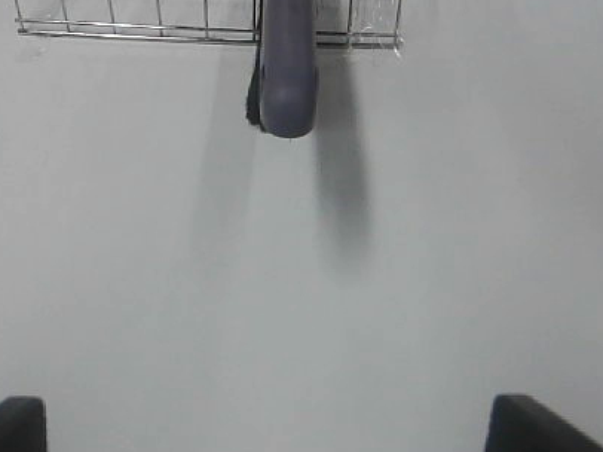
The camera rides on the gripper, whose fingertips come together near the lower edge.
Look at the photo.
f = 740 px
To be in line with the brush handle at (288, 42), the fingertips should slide 17mm right.
